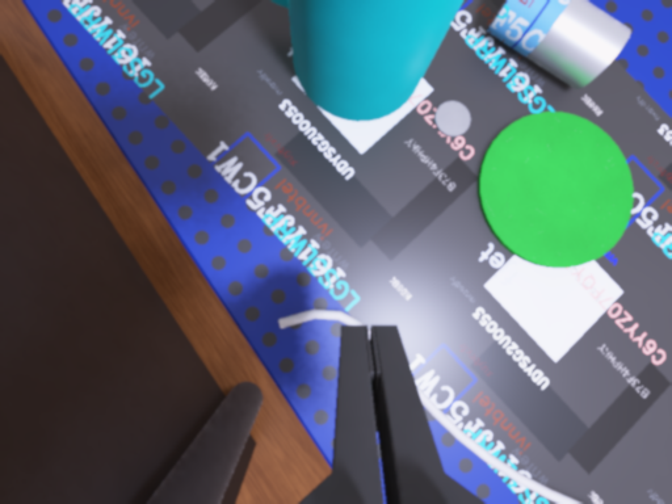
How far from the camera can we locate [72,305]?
622 mm

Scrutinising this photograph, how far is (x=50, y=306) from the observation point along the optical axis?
570 millimetres

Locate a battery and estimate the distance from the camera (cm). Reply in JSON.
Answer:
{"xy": [562, 36], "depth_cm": 18.3}

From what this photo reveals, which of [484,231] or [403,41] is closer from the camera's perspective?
[403,41]

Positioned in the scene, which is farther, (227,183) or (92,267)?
(92,267)

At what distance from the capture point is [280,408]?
0.97 metres

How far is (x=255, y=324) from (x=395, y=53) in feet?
0.47

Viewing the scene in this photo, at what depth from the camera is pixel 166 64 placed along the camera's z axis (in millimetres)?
198

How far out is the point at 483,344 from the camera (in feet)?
0.65

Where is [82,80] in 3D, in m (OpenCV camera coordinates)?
(-0.137, -0.093, 0.195)

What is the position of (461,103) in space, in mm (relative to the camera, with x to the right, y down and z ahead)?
(72, -85, 207)

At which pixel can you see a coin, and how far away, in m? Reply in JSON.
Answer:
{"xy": [452, 118], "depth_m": 0.203}

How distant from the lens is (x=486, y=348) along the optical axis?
19.7cm

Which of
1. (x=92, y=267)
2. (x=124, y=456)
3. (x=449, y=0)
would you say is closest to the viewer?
(x=449, y=0)

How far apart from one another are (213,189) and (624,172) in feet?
0.76

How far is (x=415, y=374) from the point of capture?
0.634ft

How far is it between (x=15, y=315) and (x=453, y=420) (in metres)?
0.59

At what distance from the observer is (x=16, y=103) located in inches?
35.32

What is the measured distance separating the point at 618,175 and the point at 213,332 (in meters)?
0.95

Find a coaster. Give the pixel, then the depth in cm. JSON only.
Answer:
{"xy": [555, 190], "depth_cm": 20.2}
